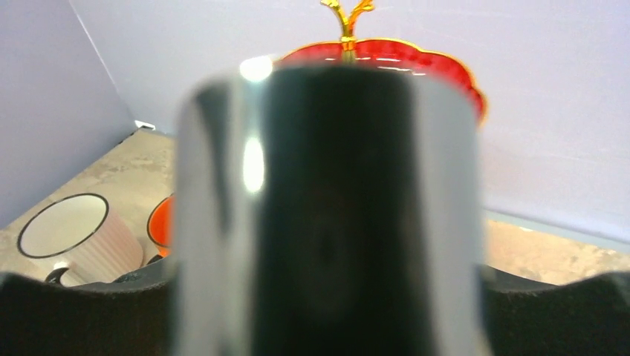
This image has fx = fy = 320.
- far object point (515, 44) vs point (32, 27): point (32, 27)
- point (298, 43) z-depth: 16.4 inches
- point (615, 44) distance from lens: 11.5 inches
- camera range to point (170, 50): 20.3 inches
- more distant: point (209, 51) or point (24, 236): point (209, 51)
